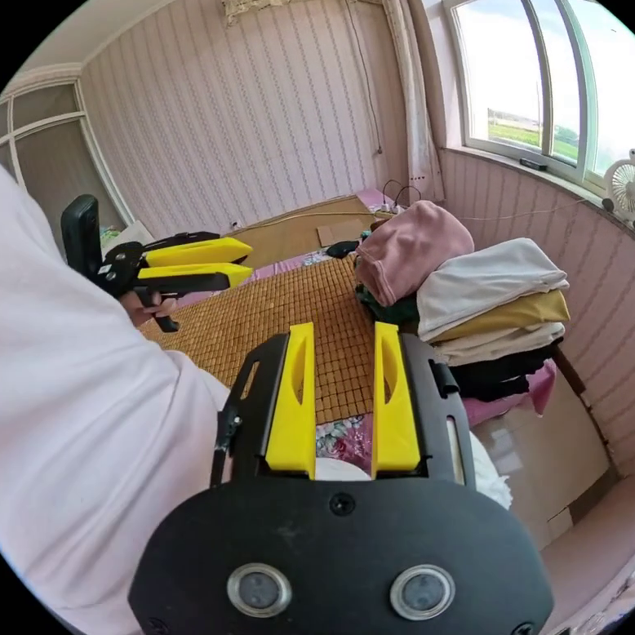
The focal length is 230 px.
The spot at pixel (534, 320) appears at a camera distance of 31 cm.
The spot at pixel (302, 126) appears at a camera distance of 152 cm.
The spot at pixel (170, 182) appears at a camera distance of 163 cm.
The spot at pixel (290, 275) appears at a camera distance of 119 cm.
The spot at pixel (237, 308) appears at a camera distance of 112 cm.
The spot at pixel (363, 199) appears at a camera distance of 175 cm.
